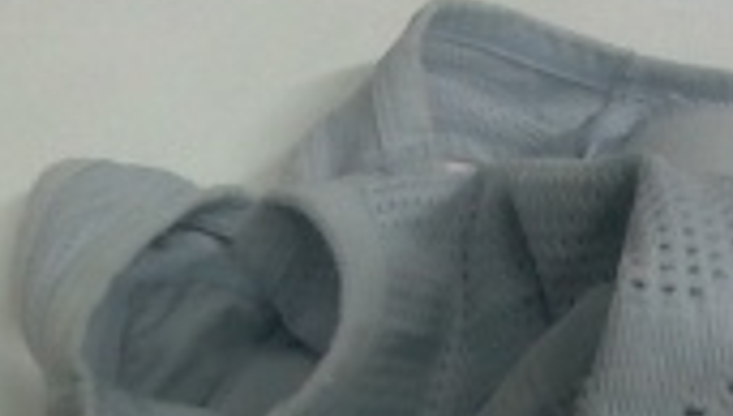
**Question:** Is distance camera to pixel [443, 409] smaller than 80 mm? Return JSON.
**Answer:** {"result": false}

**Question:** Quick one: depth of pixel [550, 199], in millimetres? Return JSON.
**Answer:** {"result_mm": 171}

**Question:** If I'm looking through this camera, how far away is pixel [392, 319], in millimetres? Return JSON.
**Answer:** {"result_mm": 179}

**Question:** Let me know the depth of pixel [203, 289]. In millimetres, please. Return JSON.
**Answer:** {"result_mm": 222}

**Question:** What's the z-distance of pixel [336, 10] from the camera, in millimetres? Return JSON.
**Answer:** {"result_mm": 326}

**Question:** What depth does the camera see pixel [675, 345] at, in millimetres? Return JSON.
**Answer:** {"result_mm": 128}

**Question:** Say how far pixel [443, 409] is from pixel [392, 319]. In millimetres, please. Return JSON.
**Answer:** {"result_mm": 20}

